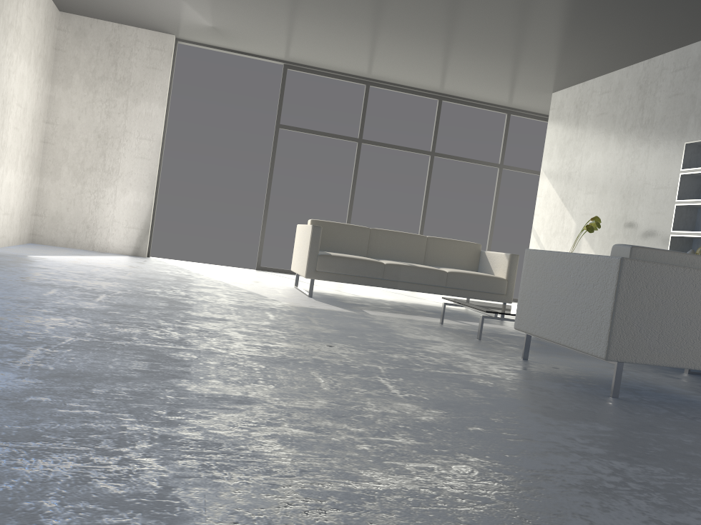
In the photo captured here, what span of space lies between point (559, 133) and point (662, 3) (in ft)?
8.18

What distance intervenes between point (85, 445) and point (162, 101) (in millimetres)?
6327

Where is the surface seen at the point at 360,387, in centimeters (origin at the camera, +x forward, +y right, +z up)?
(222, 3, -44)

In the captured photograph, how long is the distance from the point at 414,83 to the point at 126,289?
4.84 m

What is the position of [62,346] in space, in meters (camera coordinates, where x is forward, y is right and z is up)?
(2.20, -1.00, -0.29)

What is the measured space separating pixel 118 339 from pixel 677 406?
232cm

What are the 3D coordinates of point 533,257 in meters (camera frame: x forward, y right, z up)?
(3.30, 0.95, 0.03)

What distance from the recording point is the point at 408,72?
284 inches

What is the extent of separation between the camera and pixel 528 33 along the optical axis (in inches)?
216

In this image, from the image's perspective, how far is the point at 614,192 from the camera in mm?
5939

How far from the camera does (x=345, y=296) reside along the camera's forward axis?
5.71m

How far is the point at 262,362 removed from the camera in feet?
7.88

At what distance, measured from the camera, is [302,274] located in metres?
5.31

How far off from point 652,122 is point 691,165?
0.61m

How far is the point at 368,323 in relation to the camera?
400 cm

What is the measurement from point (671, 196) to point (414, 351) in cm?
324

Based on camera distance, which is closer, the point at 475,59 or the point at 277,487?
the point at 277,487

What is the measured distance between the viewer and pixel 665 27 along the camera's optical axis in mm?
4952

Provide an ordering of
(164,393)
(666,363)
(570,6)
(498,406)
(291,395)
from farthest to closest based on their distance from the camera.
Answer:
(570,6)
(666,363)
(498,406)
(291,395)
(164,393)

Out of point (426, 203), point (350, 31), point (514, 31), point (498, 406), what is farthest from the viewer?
point (426, 203)

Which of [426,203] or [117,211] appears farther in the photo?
[426,203]

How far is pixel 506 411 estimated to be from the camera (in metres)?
2.17

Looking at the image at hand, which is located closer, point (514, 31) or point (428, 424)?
point (428, 424)
